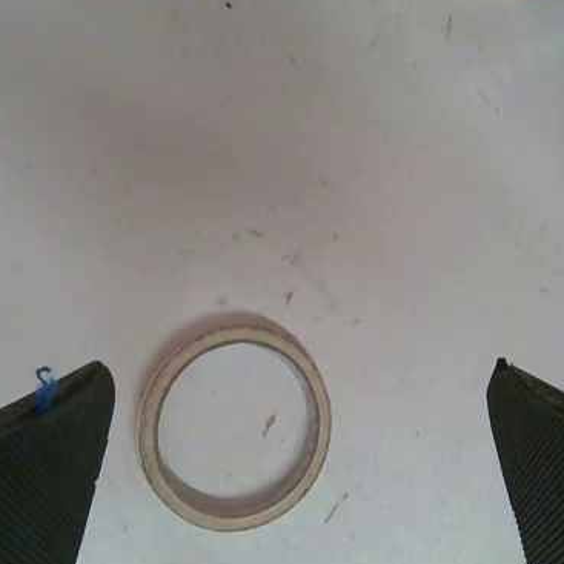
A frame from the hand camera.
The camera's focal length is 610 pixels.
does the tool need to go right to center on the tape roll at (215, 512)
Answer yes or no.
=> no
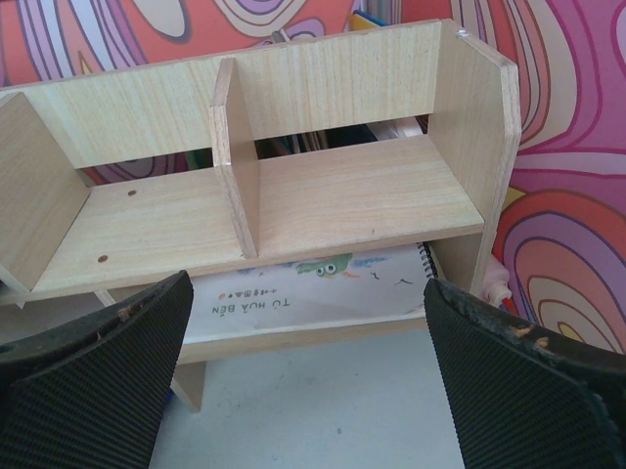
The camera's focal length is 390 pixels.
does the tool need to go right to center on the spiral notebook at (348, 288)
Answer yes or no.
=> yes
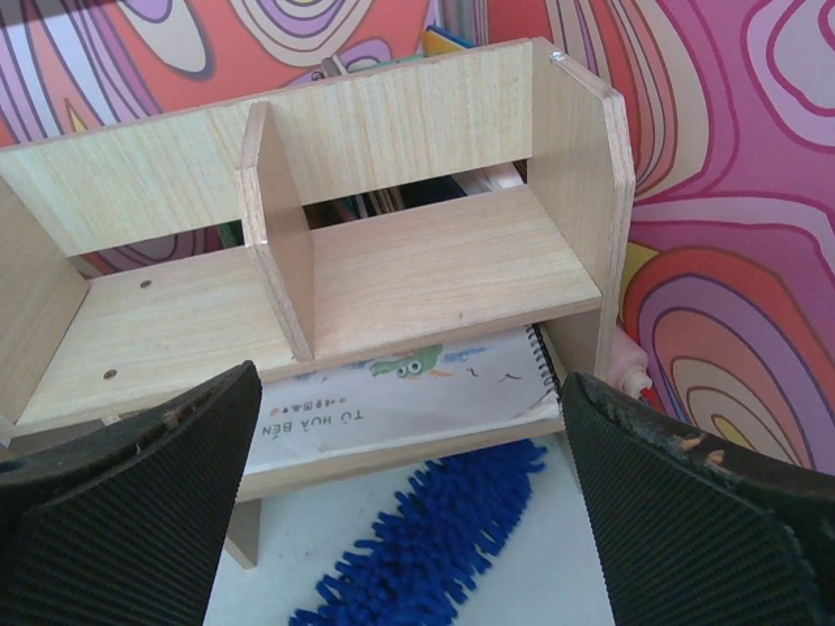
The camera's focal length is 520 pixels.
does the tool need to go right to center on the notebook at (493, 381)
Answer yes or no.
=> yes
